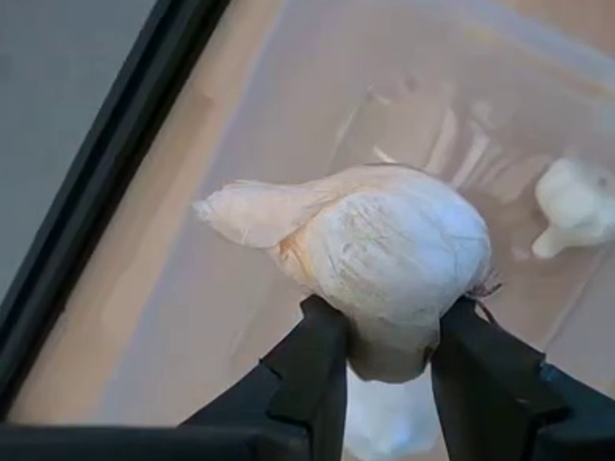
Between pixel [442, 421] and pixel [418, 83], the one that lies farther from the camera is pixel [418, 83].
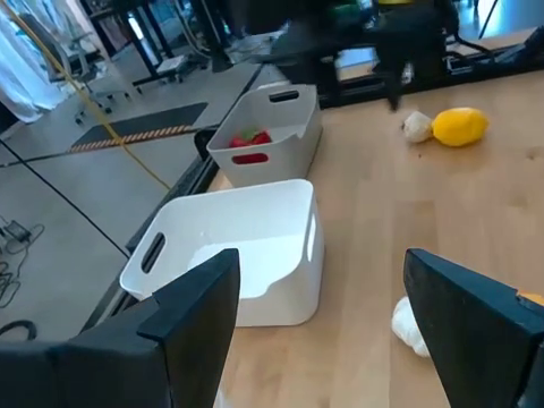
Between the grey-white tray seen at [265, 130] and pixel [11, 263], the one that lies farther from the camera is pixel [11, 263].
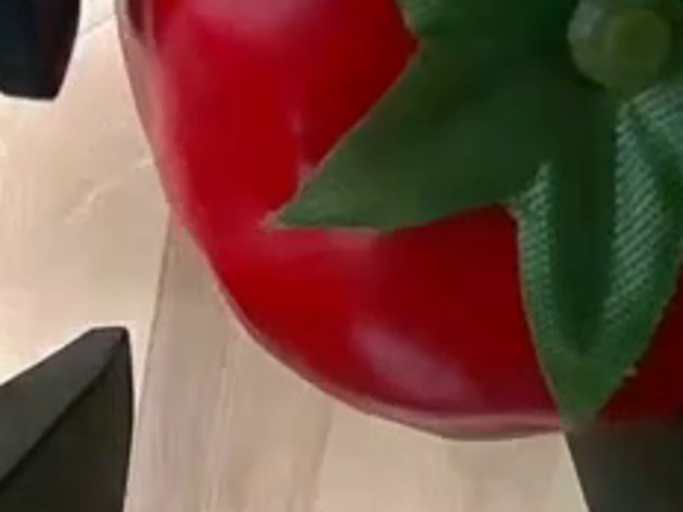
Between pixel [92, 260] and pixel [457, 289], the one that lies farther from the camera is pixel [92, 260].
